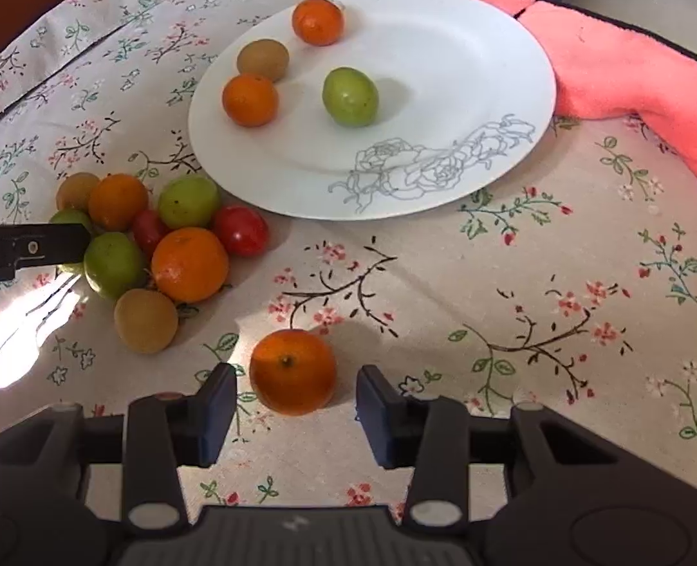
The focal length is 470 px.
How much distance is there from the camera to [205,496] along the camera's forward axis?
16.6 cm

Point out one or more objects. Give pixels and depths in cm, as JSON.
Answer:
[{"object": "brown kiwi", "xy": [262, 60], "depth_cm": 25.0}, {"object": "lone orange", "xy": [293, 372], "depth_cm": 14.5}, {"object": "pink towel", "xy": [674, 88], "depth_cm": 18.9}, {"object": "white plate", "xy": [462, 43], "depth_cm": 26.0}]

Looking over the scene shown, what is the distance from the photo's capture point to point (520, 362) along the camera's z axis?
0.18 meters

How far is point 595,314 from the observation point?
18.5 cm

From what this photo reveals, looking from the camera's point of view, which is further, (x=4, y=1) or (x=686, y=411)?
(x=4, y=1)

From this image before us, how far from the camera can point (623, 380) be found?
17.0cm

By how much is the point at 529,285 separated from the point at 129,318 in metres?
0.17

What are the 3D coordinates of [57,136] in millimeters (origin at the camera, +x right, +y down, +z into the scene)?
(-204, -104, 282)

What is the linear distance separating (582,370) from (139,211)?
21.3 centimetres

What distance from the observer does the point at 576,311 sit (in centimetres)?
18.7

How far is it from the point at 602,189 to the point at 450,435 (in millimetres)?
187

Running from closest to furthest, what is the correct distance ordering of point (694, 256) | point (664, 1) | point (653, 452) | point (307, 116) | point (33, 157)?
point (653, 452), point (694, 256), point (307, 116), point (33, 157), point (664, 1)

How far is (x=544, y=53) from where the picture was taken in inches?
9.08

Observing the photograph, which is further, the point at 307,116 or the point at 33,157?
the point at 33,157

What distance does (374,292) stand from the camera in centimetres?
19.8

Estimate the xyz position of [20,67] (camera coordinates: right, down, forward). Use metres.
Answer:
(-0.278, -0.186, 0.311)

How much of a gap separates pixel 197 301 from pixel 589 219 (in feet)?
0.60

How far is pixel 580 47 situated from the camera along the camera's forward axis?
8.90 inches
